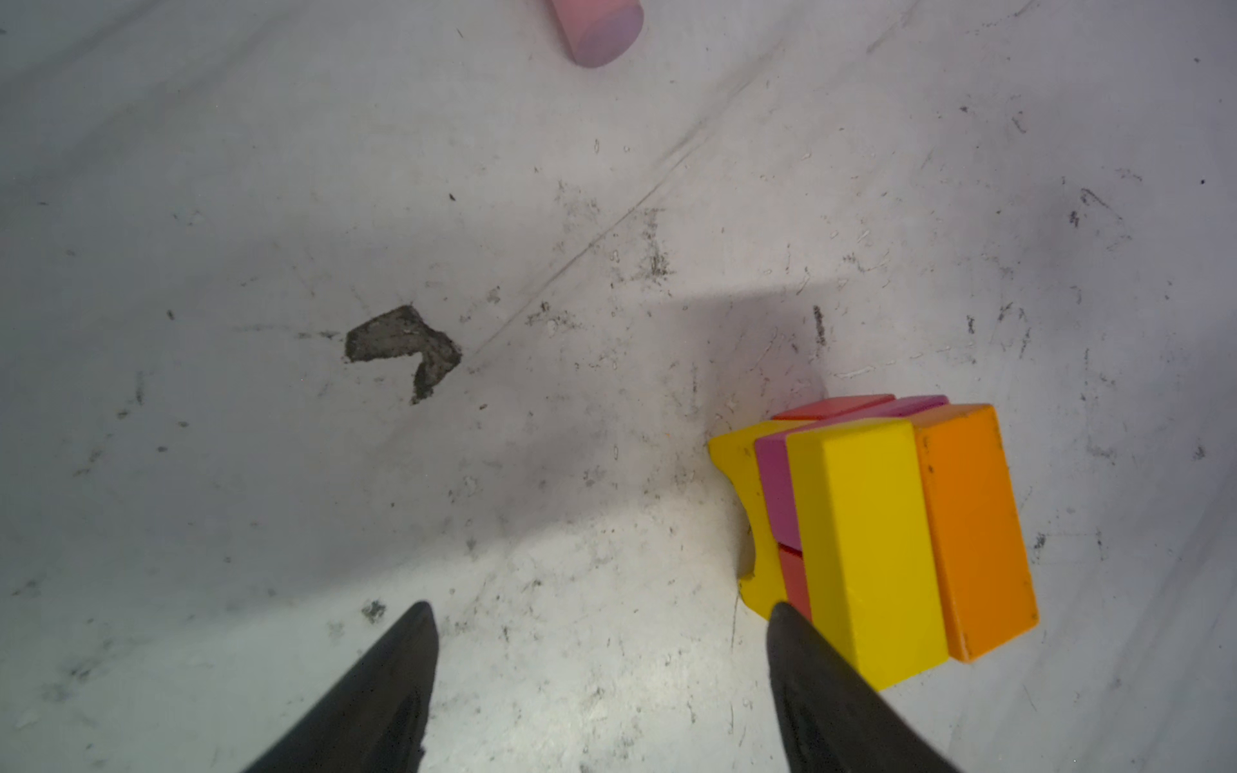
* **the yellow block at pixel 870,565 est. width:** 31 mm
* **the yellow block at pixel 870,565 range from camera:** 105 mm
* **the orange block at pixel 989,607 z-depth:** 113 mm
